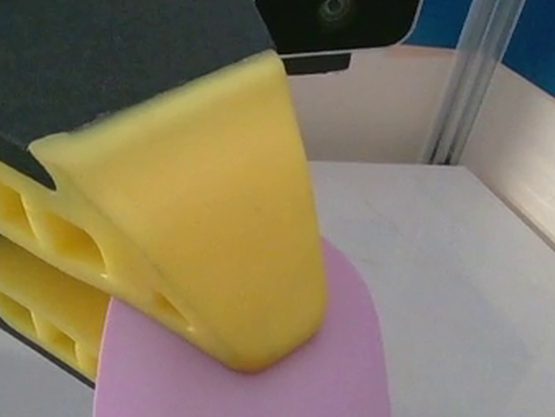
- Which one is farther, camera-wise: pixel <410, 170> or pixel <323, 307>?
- pixel <410, 170>
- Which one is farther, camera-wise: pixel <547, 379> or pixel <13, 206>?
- pixel <547, 379>
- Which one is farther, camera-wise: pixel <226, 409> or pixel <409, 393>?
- pixel <409, 393>
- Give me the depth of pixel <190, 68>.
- approximately 0.084 m
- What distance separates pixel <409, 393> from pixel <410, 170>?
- approximately 0.393 m
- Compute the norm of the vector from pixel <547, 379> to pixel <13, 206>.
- approximately 0.520 m
